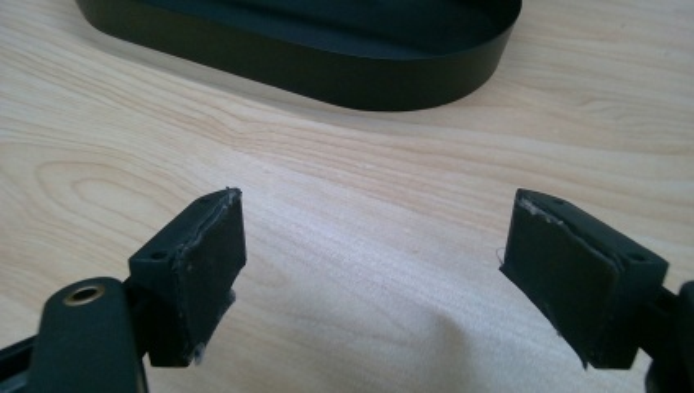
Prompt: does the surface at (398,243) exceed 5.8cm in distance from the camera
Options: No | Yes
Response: Yes

